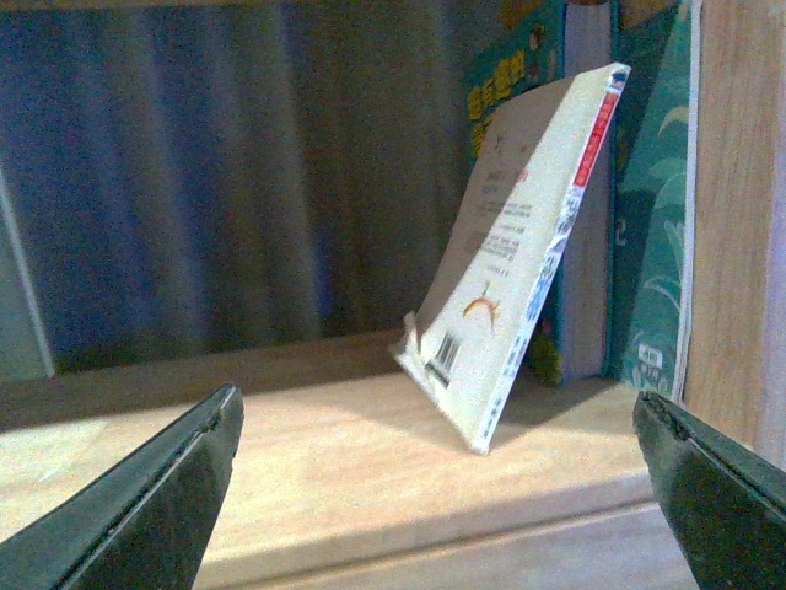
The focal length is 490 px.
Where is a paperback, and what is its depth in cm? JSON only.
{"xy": [523, 264], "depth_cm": 26.0}
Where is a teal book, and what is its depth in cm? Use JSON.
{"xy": [650, 223], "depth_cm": 28.2}
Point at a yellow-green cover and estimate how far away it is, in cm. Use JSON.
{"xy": [516, 85], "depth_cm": 34.4}
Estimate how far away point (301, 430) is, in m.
0.31
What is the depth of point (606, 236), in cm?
31.6
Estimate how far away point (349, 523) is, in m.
0.22
